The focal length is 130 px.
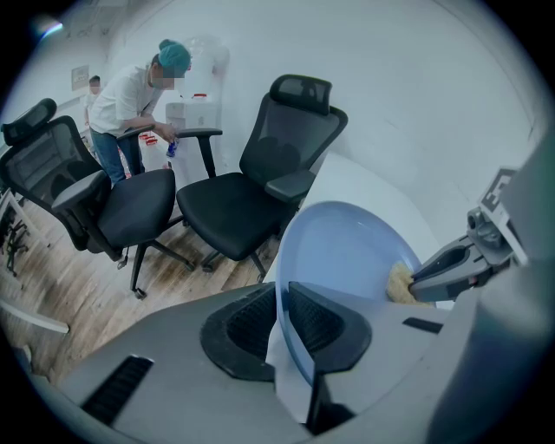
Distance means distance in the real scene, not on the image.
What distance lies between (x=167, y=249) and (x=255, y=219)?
636 mm

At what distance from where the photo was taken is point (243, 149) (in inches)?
36.87

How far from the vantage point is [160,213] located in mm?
467

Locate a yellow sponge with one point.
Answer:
(399, 283)

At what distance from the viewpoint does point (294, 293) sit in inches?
3.82

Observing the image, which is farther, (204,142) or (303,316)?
(204,142)

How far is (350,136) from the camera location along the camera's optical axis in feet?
2.100

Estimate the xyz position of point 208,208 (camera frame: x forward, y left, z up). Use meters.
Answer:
(0.548, 0.325, 0.054)

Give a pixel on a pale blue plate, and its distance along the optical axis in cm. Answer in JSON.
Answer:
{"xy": [347, 251], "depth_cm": 16.5}

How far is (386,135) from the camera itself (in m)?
0.550

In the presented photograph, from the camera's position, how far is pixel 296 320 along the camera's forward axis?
9.5 centimetres

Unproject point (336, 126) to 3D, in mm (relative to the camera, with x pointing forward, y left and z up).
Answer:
(522, -271, 455)

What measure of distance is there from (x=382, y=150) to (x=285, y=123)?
59.0 centimetres

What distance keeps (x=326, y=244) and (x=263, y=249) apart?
88.0 cm

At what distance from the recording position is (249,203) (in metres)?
0.648

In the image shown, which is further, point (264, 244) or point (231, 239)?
point (264, 244)

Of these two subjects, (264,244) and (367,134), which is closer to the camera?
(367,134)

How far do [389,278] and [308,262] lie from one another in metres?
0.116

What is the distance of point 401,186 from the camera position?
665 mm
